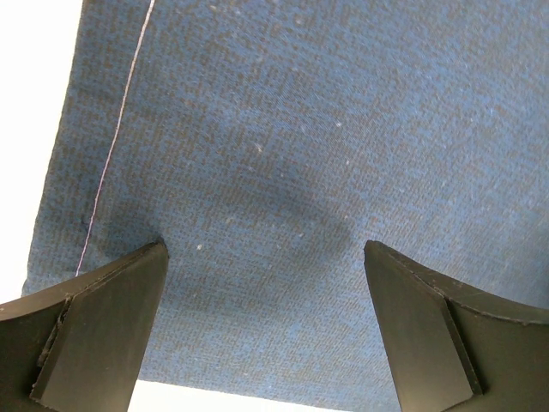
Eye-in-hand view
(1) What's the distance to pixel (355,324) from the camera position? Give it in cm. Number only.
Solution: 19.0
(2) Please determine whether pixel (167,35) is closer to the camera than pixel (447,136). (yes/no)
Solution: Yes
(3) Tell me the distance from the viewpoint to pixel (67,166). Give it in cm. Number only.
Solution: 12.8
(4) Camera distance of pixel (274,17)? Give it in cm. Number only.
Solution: 11.8
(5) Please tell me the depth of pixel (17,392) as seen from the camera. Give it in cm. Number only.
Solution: 6.8
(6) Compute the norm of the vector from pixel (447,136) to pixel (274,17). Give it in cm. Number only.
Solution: 9.0
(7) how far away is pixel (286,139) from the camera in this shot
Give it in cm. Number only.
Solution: 13.8
